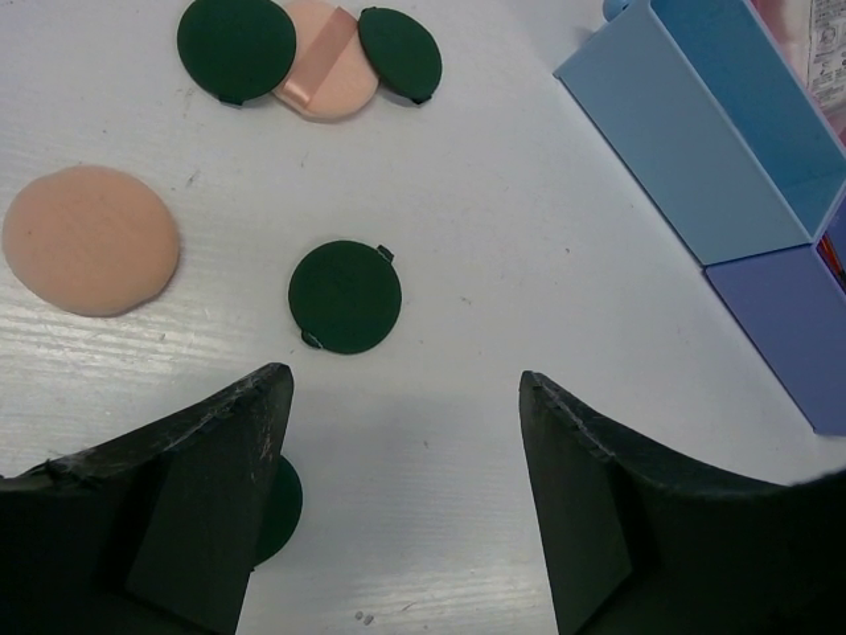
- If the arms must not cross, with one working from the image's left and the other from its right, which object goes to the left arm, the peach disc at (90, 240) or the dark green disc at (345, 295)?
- the peach disc
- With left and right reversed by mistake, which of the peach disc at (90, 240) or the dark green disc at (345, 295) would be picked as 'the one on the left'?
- the dark green disc
